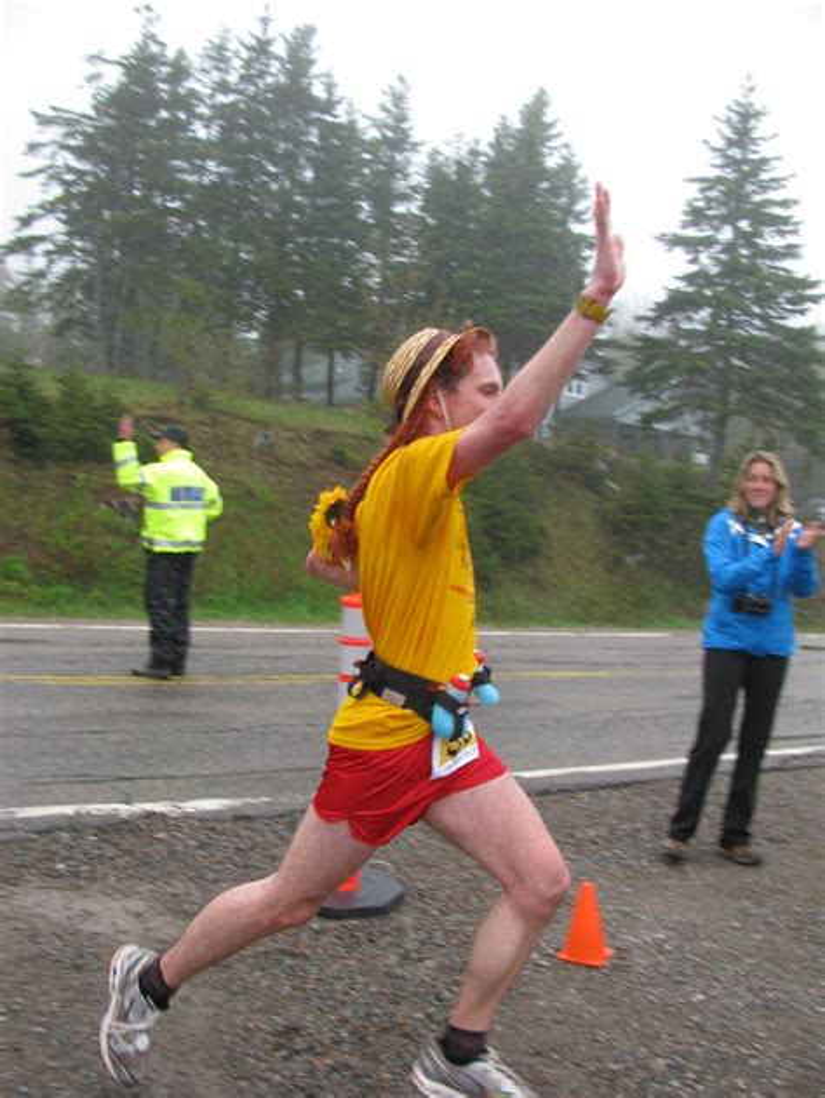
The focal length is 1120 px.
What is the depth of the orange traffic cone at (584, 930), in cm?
434.8
